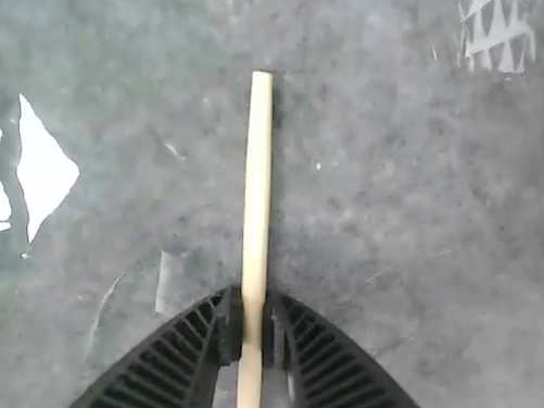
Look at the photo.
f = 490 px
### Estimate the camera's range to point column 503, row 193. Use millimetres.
approximately 114 millimeters

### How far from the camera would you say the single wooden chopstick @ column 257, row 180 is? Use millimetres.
approximately 110 millimeters

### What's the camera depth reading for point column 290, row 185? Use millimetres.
approximately 114 millimeters

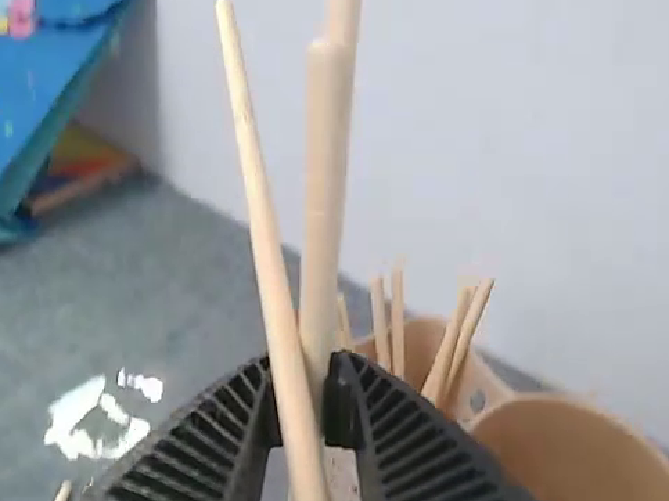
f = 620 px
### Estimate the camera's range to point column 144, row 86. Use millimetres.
approximately 606 millimeters

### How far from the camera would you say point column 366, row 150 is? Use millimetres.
approximately 492 millimeters

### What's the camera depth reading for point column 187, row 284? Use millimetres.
approximately 519 millimeters

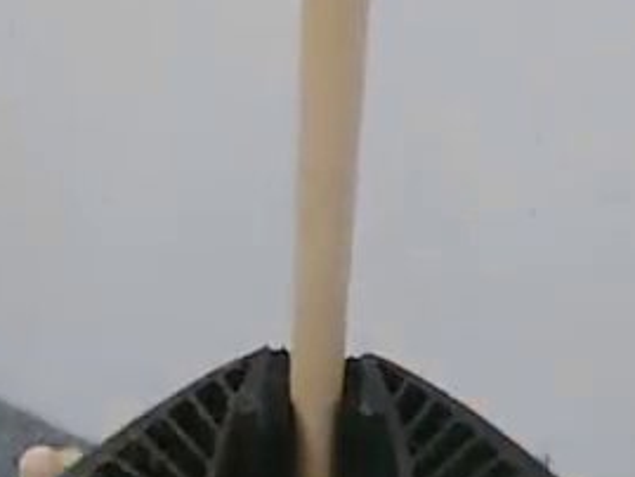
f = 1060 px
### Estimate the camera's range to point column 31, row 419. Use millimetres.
approximately 487 millimeters

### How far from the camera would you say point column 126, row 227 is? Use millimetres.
approximately 446 millimeters

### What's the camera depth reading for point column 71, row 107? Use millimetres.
approximately 440 millimeters

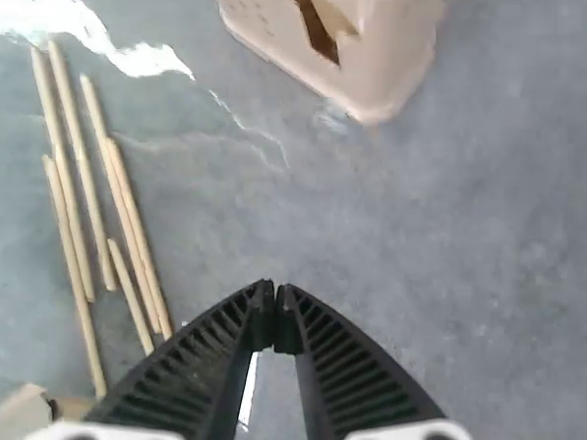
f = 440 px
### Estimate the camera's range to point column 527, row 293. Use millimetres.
approximately 274 millimeters

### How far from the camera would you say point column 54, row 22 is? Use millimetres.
approximately 359 millimeters

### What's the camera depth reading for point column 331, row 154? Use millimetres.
approximately 306 millimeters

